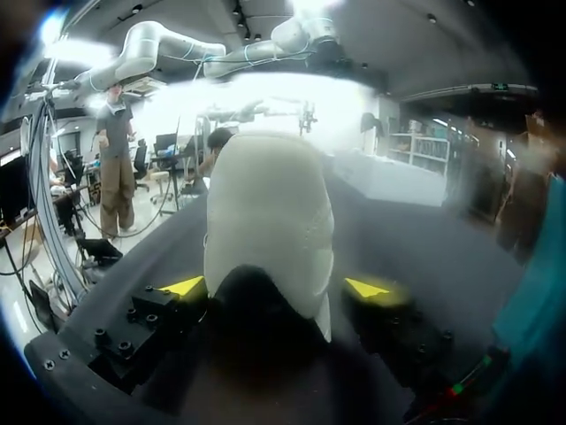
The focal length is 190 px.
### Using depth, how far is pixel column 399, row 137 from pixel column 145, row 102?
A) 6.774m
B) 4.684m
A

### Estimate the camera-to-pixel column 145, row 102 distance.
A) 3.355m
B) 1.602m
A

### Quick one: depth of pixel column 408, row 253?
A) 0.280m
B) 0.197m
B

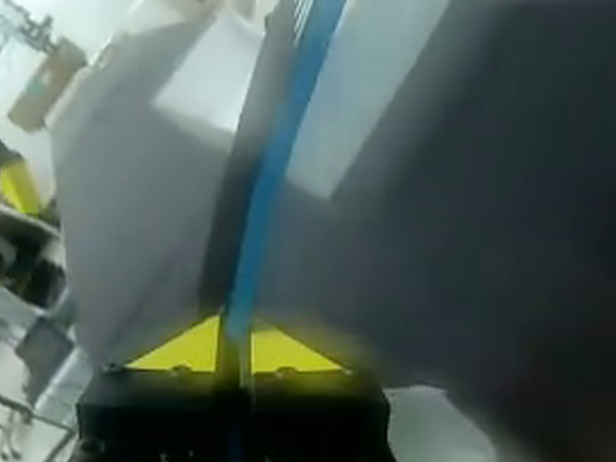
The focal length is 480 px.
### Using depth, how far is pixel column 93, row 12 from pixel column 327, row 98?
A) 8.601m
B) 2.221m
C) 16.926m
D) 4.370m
D

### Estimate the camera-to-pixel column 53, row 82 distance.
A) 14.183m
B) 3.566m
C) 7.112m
B

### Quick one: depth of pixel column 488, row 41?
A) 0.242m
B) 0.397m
B

